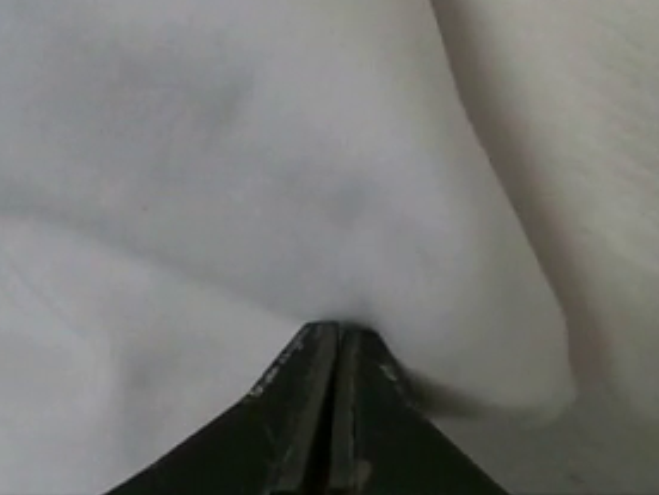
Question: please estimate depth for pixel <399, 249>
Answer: Somewhere near 14 centimeters.

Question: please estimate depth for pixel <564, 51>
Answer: Estimated at 13 centimeters.

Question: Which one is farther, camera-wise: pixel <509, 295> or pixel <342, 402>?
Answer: I'd go with pixel <509, 295>.

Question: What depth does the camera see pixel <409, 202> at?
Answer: Approximately 14 centimeters.

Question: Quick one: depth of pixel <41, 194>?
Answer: The camera is 18 centimeters from pixel <41, 194>.

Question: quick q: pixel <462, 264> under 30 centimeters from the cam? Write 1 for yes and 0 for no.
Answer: 1

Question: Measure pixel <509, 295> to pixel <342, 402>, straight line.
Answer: 4 centimeters or so.

